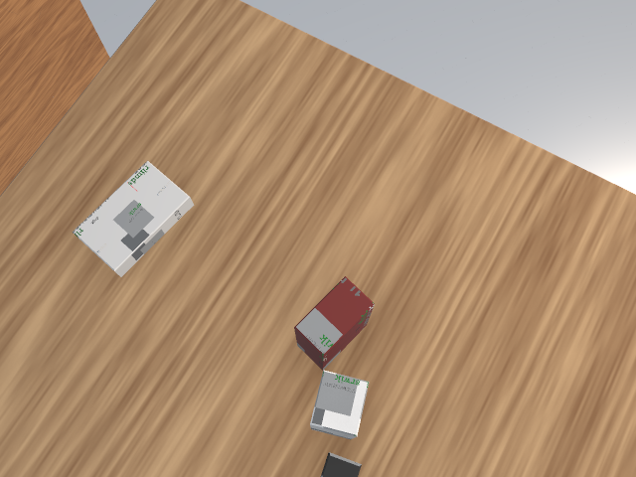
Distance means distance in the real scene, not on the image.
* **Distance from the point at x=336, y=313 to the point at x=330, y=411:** 6.1 centimeters
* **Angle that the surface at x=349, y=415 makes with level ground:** 0°
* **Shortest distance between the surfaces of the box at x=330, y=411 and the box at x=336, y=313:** 0.9 centimeters
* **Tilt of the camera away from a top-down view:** 19°
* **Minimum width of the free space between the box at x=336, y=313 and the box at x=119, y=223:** 13.6 centimeters
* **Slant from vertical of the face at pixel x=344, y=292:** 90°
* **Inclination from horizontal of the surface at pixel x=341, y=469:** 0°
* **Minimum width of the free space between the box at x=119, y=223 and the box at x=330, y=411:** 16.8 centimeters
